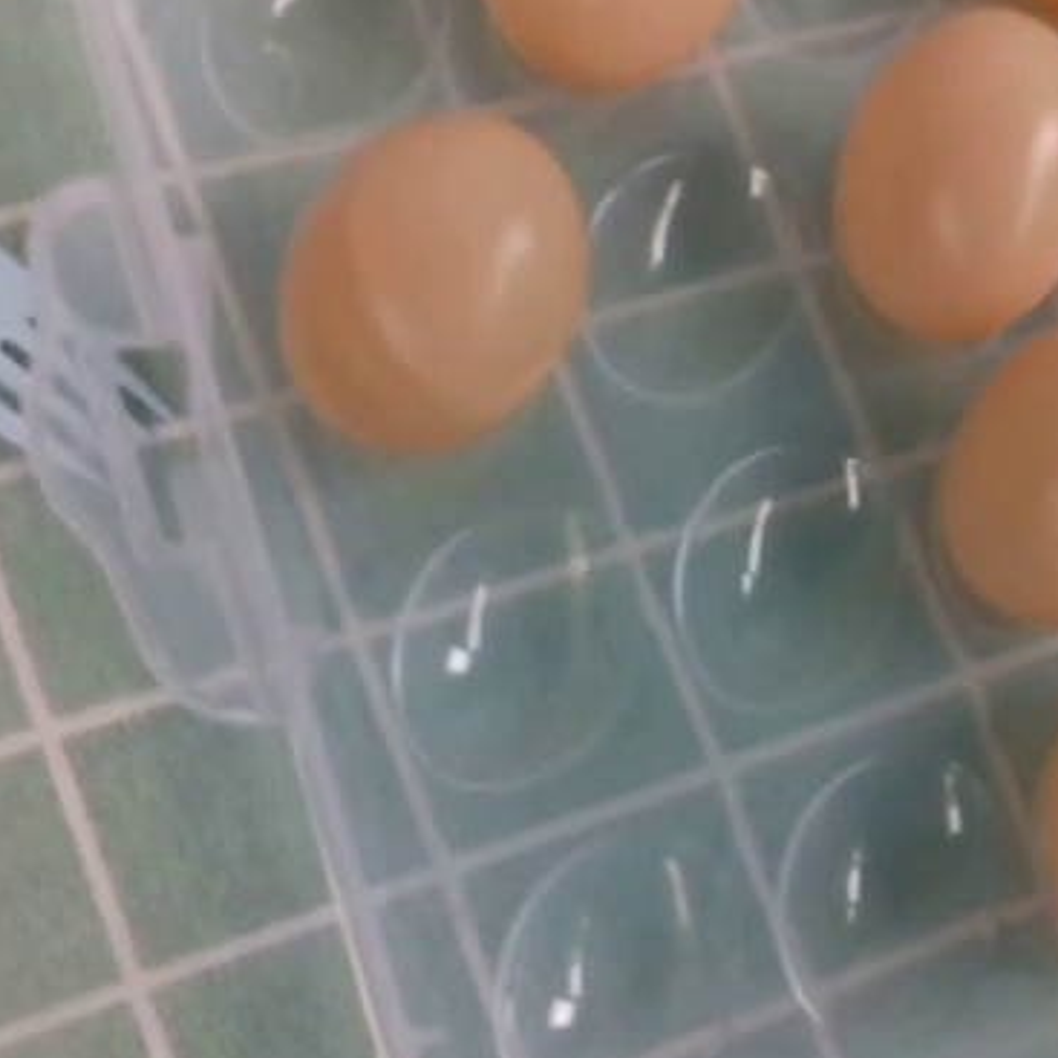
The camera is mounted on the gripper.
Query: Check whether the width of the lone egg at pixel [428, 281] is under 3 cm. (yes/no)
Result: no
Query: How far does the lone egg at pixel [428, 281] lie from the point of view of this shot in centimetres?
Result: 26.2 cm
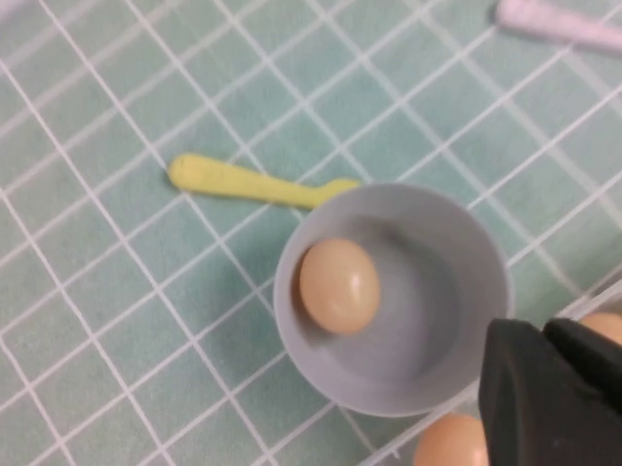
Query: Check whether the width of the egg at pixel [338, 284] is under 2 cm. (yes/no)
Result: no
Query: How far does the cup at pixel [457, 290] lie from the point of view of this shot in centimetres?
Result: 34.8 cm
